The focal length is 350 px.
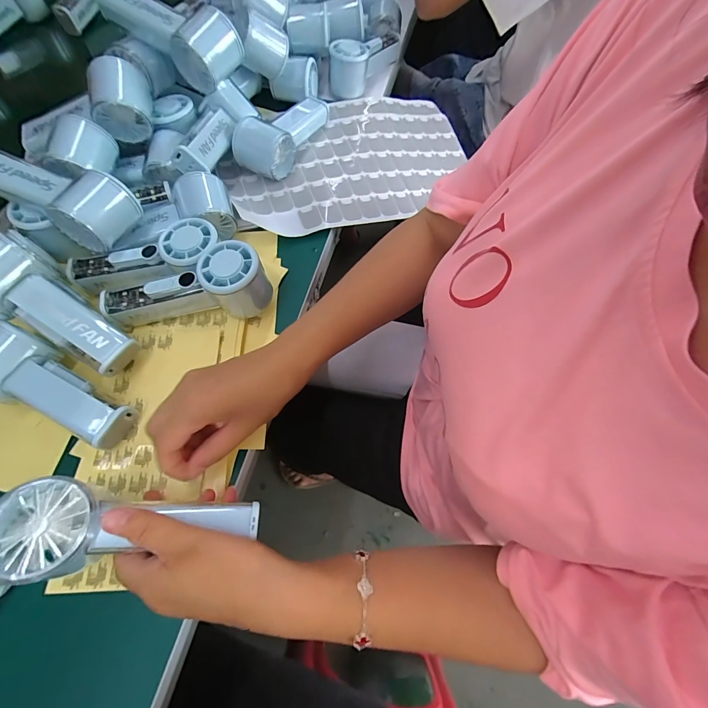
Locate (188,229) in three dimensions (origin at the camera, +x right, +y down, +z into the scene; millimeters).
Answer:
(-164, -124, 345)

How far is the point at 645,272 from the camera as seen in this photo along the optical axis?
0.168 m

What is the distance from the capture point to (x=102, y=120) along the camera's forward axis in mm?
370

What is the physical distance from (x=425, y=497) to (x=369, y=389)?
0.574ft

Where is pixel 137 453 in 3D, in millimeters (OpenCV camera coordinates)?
(-189, 87, 307)

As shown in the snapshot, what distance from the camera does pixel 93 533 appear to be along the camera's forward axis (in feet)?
0.725

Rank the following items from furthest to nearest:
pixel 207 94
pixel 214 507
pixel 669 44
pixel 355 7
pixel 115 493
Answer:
pixel 355 7, pixel 207 94, pixel 115 493, pixel 214 507, pixel 669 44

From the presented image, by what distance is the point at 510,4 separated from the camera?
17.93 inches

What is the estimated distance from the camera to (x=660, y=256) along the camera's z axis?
164 mm

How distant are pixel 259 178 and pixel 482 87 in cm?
56.6

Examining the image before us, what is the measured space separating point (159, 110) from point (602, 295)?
0.499 metres

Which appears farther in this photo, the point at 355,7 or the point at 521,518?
the point at 355,7

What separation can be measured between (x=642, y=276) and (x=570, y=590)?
194mm

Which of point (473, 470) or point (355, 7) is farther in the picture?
point (355, 7)

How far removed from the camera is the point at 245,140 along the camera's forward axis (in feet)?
1.377

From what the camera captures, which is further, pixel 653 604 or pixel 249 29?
pixel 249 29

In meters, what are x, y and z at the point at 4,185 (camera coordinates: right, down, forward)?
(-0.329, -0.159, 0.328)

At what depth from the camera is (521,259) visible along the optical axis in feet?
0.706

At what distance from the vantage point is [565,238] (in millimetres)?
197

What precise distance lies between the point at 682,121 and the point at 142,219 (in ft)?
1.435

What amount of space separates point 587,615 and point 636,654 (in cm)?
3.0

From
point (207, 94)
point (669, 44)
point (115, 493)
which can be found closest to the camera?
point (669, 44)

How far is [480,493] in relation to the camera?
232 millimetres
